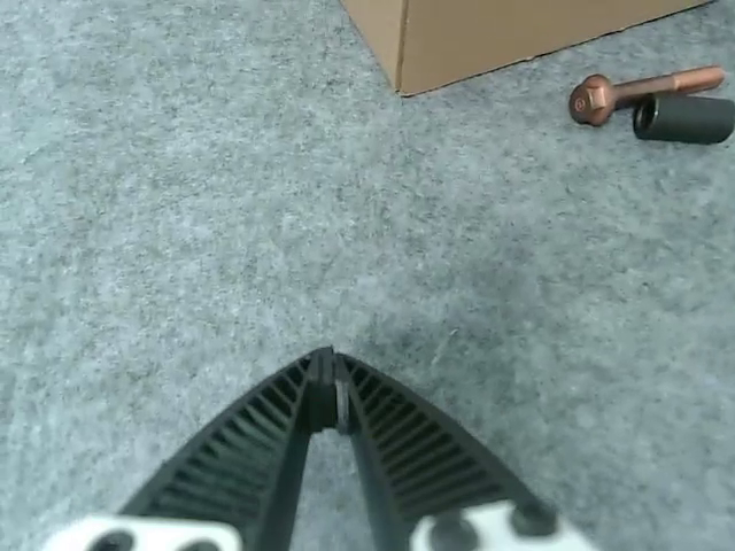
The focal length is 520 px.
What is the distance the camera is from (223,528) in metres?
0.074

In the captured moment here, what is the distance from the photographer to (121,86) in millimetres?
231

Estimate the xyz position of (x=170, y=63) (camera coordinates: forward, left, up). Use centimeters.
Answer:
(23.8, 9.0, 9.7)

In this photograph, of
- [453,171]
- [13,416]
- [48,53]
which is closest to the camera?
[13,416]

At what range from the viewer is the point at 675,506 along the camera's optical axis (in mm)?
162

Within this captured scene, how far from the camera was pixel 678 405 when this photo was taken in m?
0.175

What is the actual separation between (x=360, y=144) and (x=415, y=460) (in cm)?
15.5

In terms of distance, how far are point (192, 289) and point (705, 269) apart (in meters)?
0.193

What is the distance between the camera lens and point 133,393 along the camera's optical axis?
0.569ft

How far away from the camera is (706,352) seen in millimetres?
184

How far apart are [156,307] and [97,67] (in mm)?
126

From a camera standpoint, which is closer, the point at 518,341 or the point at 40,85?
the point at 518,341

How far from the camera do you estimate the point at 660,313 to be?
0.622ft

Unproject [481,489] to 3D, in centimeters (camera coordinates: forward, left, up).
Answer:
(8.5, -1.9, -3.5)

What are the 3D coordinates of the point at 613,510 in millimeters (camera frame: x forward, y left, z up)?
(161, -77, -73)

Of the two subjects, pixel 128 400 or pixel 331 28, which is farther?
pixel 331 28

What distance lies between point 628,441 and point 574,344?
3.5 centimetres

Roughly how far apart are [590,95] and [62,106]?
8.84 inches

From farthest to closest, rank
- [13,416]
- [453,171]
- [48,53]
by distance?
[48,53], [453,171], [13,416]

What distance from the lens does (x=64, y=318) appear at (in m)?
0.184

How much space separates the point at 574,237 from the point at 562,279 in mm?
20

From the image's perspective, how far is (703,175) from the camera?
0.712ft
